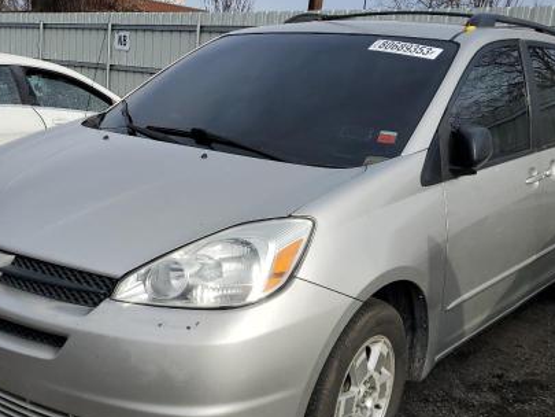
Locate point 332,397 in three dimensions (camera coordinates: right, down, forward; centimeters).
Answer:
(18, 62, 221)

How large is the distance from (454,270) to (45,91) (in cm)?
421

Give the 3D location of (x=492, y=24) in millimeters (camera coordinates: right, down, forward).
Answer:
(1105, -947, 3527)

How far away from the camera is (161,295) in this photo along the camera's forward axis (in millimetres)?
1993

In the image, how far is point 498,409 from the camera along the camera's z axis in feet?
10.8

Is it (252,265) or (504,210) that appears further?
(504,210)

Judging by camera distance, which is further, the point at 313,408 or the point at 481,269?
the point at 481,269

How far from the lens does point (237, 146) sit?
9.15ft

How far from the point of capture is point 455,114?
9.71ft

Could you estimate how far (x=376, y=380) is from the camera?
8.31ft

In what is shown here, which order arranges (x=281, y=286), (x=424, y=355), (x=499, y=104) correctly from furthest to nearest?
(x=499, y=104) > (x=424, y=355) > (x=281, y=286)

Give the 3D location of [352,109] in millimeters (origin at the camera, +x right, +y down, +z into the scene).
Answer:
(323, -426, 2922)

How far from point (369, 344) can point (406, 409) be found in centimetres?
92

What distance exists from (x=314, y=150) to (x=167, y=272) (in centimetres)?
94

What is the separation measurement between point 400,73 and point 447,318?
1102 millimetres

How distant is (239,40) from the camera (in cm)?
373

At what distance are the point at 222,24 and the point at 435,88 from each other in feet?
34.9

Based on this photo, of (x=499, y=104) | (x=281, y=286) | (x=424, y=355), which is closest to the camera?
(x=281, y=286)

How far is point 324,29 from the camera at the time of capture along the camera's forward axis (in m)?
3.51

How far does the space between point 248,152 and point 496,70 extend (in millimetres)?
1442

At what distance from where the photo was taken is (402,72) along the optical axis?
3057mm

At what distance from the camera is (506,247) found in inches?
131

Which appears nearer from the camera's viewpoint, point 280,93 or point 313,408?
point 313,408
